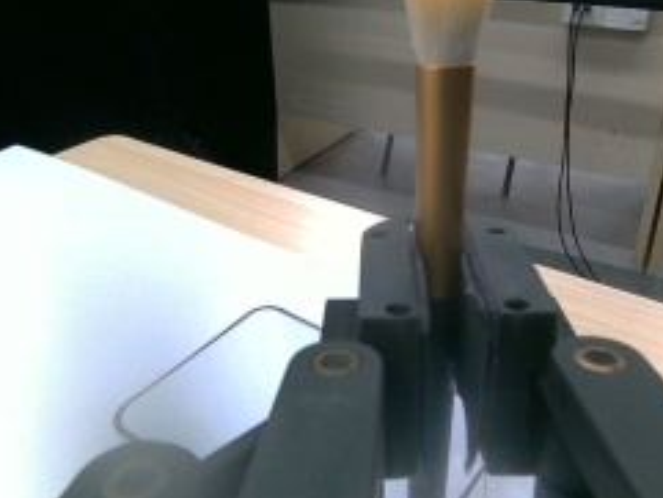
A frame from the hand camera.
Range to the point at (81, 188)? roughly 20.7 inches
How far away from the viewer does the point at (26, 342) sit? roughly 14.1 inches
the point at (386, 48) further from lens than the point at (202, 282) yes
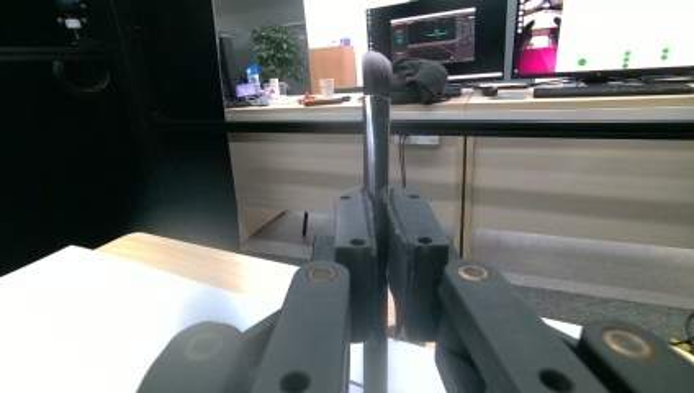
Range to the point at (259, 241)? roughly 79.5 inches
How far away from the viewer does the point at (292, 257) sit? roughly 72.0 inches
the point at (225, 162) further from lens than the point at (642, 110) yes
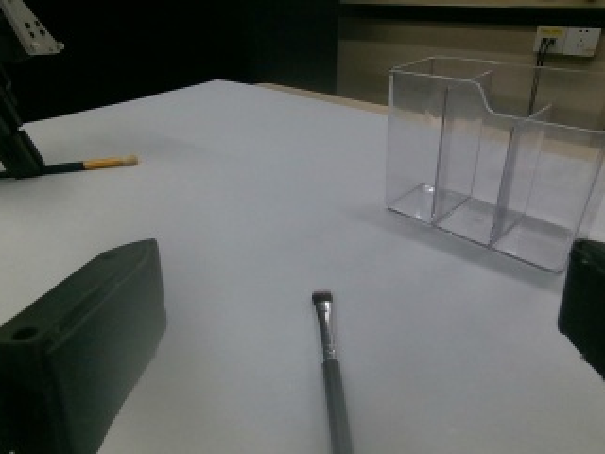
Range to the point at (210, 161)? roughly 16.0 inches
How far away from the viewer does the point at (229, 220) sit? roughly 12.0 inches
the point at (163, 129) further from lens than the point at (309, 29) no
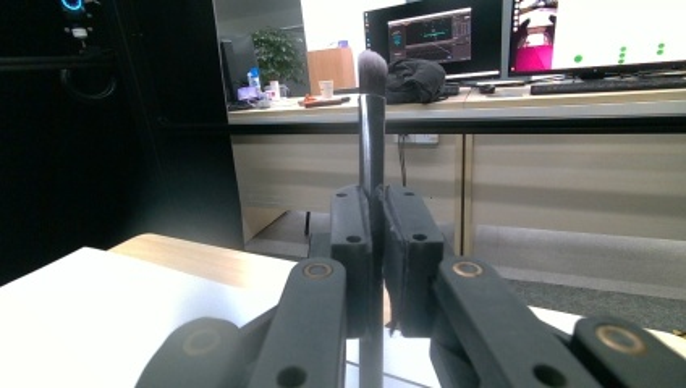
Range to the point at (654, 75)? roughly 48.0 inches
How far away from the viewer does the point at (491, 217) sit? roughly 54.4 inches
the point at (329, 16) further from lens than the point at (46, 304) yes
